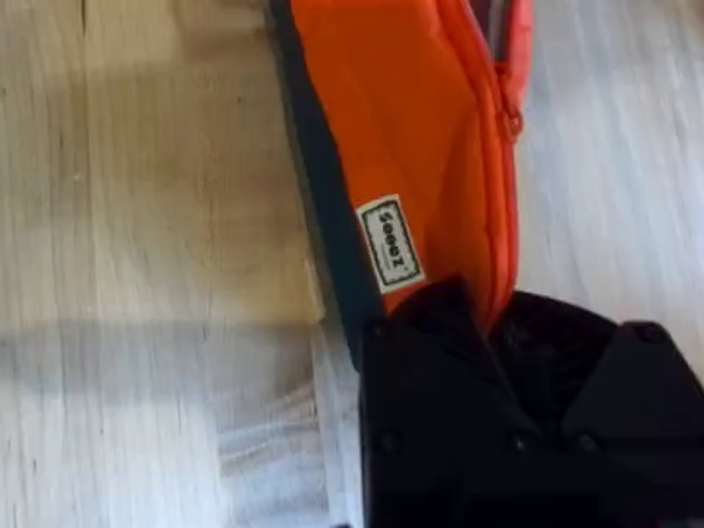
the orange fabric at x=420, y=132 camera range (centimeters):
20.2
nearest pick (the point at x=358, y=128, the point at x=276, y=129):
point at x=358, y=128
additional distance the point at x=277, y=393 beyond the point at x=442, y=151 (centimeters):
4.9
dist the orange fabric at x=420, y=132 to the point at x=15, y=135 (centimeters):
18.4
the point at x=261, y=430 distance from viewpoint (centimeters):
24.1
distance camera to the point at x=610, y=62 (centimeters):
35.1
the point at x=15, y=135 distance from lens (centimeters):
24.3
